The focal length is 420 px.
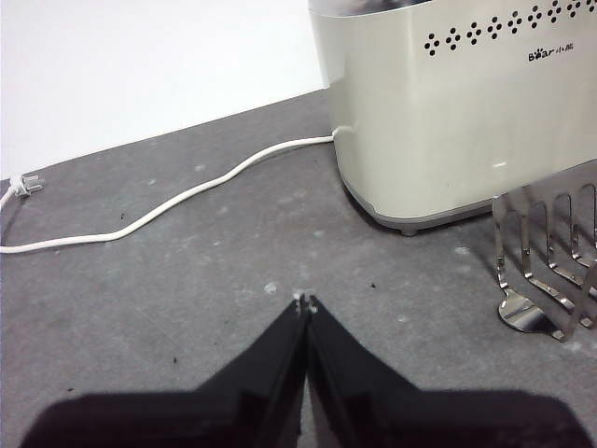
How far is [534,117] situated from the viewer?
291mm

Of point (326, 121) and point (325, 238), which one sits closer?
point (325, 238)

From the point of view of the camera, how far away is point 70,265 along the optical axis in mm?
423

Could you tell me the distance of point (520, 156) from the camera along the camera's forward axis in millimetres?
306

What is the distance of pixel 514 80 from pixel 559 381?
0.598ft

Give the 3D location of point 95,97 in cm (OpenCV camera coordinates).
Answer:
(-33.7, -20.4, 68.4)

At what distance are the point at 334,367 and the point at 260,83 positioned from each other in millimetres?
714

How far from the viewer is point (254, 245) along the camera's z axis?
38.4cm

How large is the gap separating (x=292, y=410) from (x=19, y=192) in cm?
67.0

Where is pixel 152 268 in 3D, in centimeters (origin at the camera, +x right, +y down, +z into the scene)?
(-13.9, 4.0, 38.7)

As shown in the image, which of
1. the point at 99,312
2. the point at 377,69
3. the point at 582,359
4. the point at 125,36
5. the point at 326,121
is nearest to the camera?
the point at 582,359

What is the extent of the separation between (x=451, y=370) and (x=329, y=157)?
1.045 feet

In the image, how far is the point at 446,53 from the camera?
0.845 ft

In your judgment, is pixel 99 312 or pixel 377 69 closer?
pixel 377 69

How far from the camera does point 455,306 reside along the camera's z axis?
10.71 inches

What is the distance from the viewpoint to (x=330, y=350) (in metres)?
0.095

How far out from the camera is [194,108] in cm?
73.3
